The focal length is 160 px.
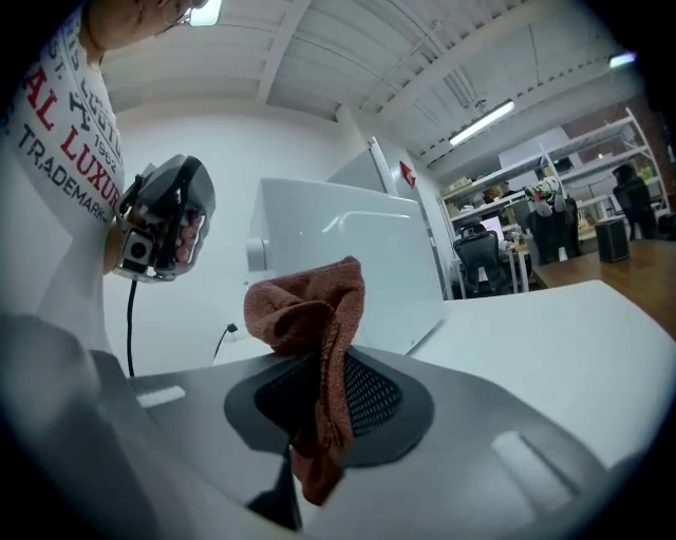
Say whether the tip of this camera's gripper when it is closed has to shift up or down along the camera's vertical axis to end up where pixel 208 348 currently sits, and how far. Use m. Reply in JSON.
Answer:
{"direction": "down", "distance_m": 0.405}

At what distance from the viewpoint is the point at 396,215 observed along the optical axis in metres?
0.241

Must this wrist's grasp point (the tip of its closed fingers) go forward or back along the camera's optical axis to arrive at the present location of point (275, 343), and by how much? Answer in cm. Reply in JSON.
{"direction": "back", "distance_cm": 1.9}

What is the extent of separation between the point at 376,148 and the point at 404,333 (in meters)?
0.802

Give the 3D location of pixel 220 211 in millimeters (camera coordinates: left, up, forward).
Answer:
(728, 346, 843)

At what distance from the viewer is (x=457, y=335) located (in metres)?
0.219

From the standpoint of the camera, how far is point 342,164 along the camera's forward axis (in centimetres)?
146.0

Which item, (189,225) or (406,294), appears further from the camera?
(406,294)

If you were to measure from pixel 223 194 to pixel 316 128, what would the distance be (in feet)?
4.149

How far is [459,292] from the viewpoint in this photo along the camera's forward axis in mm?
2045

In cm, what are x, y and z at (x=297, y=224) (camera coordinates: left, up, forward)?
(3.7, 4.1, 14.8)

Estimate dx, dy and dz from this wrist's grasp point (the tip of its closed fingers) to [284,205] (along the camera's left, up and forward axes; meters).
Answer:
(0.043, 0.112, 0.038)

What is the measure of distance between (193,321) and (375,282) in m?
1.003

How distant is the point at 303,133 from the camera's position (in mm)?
1294

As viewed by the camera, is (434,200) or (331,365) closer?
(331,365)

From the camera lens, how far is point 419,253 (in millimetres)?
261

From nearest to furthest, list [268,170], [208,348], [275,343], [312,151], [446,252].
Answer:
[275,343]
[208,348]
[268,170]
[312,151]
[446,252]

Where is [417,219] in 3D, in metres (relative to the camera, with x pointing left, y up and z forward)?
(-0.157, 0.090, 0.282)

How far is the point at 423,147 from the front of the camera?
243.5 cm

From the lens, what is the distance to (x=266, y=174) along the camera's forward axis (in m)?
1.039

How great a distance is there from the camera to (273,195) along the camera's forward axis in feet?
0.462

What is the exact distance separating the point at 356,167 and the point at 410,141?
8.513 ft

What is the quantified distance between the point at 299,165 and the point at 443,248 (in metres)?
2.260

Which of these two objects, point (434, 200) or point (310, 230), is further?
point (434, 200)

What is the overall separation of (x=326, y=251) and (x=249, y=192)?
110.4 cm

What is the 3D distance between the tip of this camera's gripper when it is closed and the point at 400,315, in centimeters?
13.8

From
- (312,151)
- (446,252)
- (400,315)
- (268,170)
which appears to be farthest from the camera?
(446,252)
